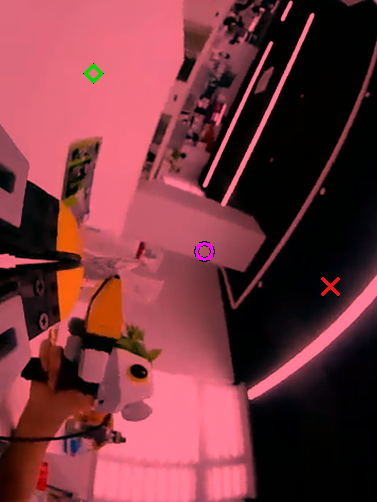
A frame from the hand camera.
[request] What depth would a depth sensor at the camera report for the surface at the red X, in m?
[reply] Somewhere near 2.08 meters.
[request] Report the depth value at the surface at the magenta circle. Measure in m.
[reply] The depth is 3.30 meters.
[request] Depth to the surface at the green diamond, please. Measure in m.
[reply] 0.18 meters.
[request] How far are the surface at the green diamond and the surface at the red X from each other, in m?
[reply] Straight line: 2.58 meters.
